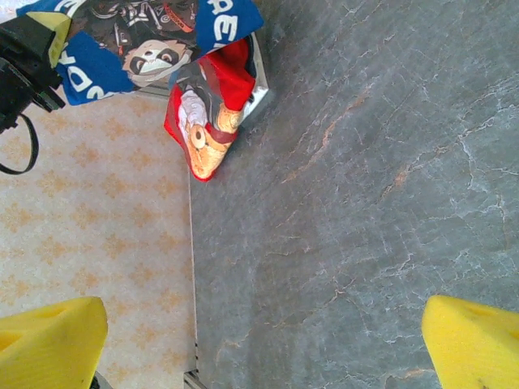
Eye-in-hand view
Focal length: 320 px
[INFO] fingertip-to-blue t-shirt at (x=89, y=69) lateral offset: 205 millimeters left
